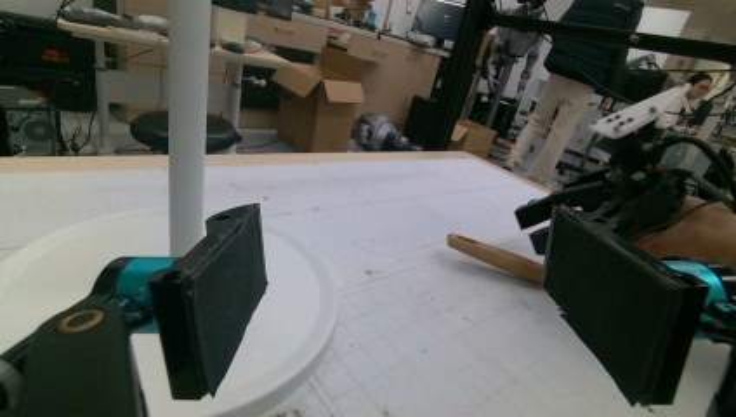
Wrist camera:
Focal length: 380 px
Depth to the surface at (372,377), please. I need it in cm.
23.1
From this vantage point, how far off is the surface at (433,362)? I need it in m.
0.254
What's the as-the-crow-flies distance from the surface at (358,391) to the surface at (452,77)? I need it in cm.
148.0
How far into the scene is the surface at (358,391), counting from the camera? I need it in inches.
8.7
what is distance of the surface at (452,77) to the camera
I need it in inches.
59.6
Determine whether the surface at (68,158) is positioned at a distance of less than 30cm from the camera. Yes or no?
No.
